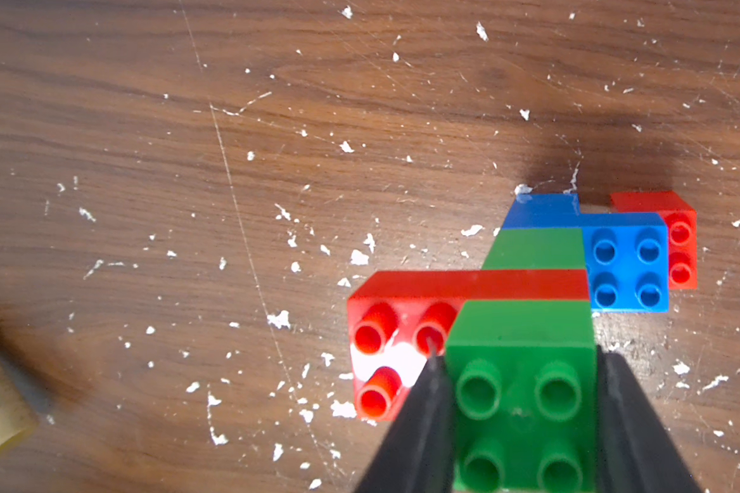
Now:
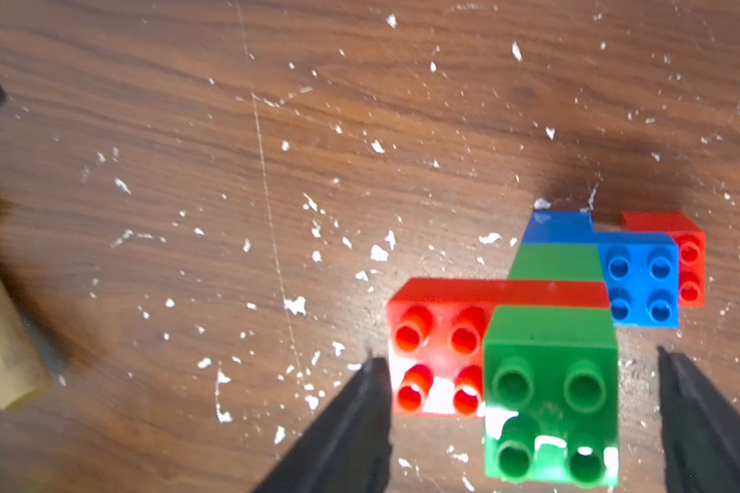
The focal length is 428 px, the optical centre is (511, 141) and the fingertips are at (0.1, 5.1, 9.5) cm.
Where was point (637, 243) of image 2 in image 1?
[624, 225]
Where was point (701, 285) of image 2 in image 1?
[692, 265]
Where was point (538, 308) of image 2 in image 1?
[510, 302]
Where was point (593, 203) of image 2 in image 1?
[576, 183]
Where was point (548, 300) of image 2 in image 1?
[521, 292]
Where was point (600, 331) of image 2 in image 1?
[573, 327]
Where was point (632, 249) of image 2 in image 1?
[619, 231]
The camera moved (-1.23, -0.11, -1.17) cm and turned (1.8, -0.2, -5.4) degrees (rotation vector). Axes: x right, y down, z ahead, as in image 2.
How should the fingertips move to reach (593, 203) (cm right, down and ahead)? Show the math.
Same point in image 1: (576, 183)
Lens distortion: small
Without the rotation = (576, 183) rotated by (-1.8, 0.2, 5.4) degrees = (573, 203)
Shift in x = 573 − 593 = -20 px
Pixels from centre = 573 − 511 = 62 px
Depth = (focal length × move right − pixels from centre × move ahead) / shift = (428 × (-1.23) − 62 × (-1.17)) / (-20) = (-526.44 − (-72.54)) / (-20) = -453.9 / (-20) = 22.7 cm
Right of the camera ≈ 4.4 cm
Down from the camera ≈ 3.0 cm
From the fingertips = (right, down, depth) − fingertips = (4.4, 3.0, 22.7) − (0.1, 5.1, 9.5) = (4.3, -2.1, 13.2) cm
Between the fingers? no
